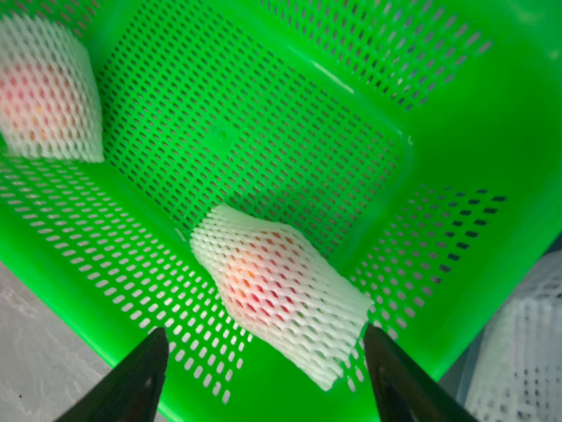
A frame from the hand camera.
Question: Depth of the spot at pixel (237, 181) from the viewer in cm? Reply in plain English.
Answer: From where the picture was taken, the spot at pixel (237, 181) is about 21.8 cm away.

Question: Depth of the spot at pixel (342, 291) from the viewer in cm? Reply in plain English.
Answer: From where the picture was taken, the spot at pixel (342, 291) is about 15.6 cm away.

Question: Depth of the spot at pixel (7, 160) from the viewer in cm? Reply in plain English.
Answer: From where the picture was taken, the spot at pixel (7, 160) is about 16.5 cm away.

